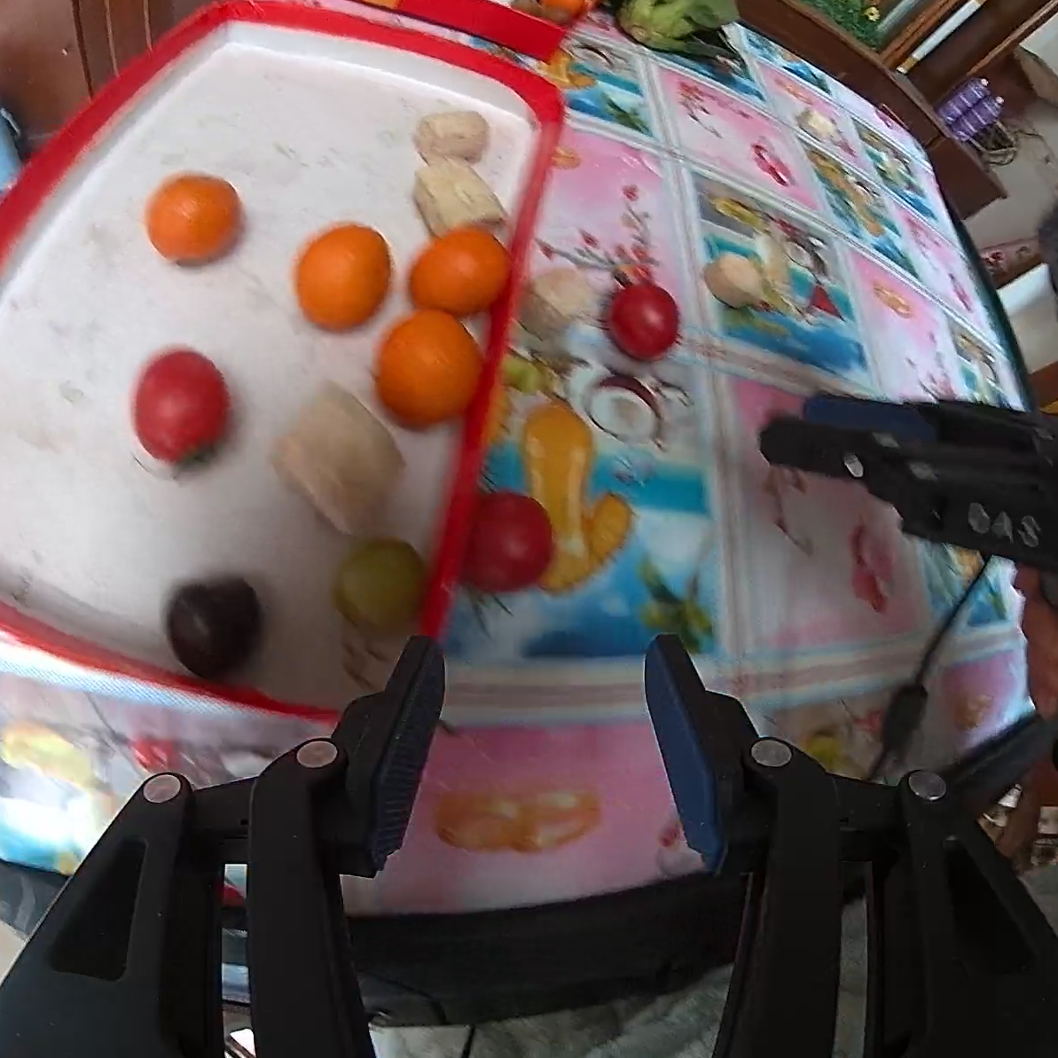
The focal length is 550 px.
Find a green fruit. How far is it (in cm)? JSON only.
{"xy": [380, 582], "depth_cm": 14.1}
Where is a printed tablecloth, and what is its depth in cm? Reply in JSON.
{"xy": [792, 546], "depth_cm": 22.7}
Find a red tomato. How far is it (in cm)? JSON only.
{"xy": [180, 404], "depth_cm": 12.2}
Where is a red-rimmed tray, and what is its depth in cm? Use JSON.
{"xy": [257, 111], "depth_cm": 17.9}
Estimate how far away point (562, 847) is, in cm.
15.7
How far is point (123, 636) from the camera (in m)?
0.123
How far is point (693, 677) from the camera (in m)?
0.097
